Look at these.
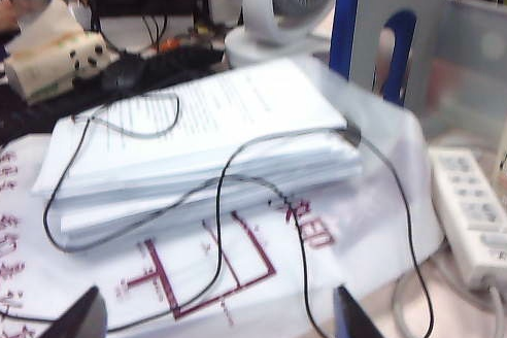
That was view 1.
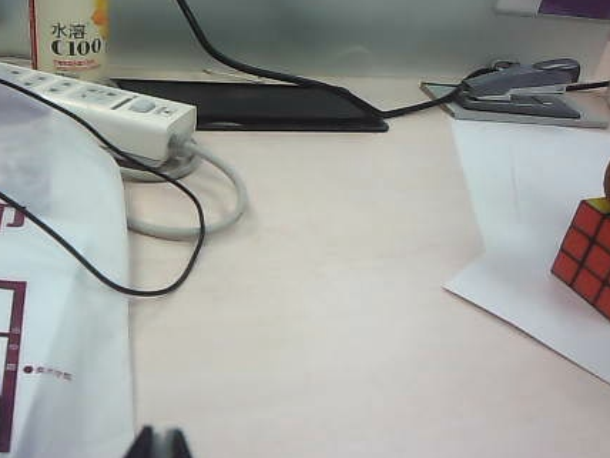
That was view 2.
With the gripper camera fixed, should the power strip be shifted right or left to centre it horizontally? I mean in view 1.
Left.
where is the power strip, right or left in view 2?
Left.
